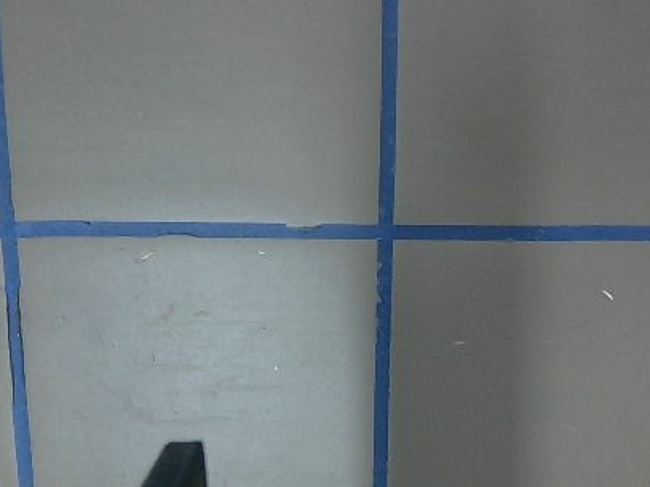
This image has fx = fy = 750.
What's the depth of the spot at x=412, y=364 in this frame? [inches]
19.4
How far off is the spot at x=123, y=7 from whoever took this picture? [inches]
18.3
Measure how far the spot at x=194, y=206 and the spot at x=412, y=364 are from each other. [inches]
6.9
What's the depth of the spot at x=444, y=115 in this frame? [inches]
18.4
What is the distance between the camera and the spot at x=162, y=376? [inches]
19.7
